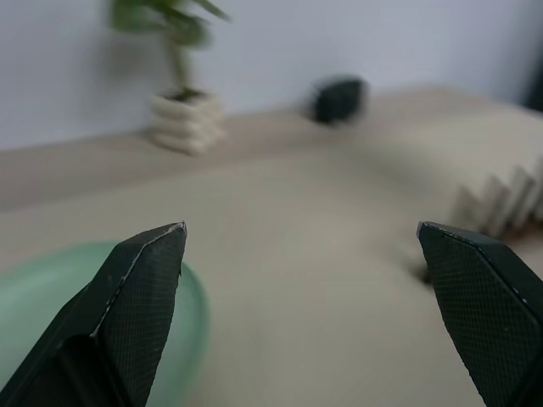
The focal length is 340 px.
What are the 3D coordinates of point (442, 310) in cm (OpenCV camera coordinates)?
(4.6, 2.9, 9.1)

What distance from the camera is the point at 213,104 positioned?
1.717 feet

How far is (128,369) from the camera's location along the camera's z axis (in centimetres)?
6.5

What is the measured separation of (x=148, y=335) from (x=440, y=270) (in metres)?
0.075

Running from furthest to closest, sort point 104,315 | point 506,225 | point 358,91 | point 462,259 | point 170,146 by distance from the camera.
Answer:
point 358,91 > point 170,146 > point 506,225 > point 462,259 > point 104,315

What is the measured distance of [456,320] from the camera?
0.273 ft

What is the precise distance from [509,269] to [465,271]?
1.1cm

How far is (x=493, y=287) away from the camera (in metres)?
0.069

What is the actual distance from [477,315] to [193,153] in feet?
1.563

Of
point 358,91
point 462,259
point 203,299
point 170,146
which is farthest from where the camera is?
point 358,91

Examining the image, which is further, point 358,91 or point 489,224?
point 358,91

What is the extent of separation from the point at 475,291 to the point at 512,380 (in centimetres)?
1.8

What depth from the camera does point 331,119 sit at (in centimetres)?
61.9

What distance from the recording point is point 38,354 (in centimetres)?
5.5

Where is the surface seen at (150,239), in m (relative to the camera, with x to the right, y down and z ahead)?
(-0.028, 0.008, 0.079)

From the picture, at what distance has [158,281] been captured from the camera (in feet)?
0.260

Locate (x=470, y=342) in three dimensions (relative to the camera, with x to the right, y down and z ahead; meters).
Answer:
(0.046, 0.032, 0.077)

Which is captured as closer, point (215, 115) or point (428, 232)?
point (428, 232)

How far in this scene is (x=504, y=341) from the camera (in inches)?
2.59

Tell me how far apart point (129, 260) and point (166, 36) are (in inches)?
19.03

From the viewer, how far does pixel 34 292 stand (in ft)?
0.890

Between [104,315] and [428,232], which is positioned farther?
[428,232]

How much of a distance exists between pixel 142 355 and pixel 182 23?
1.631 ft
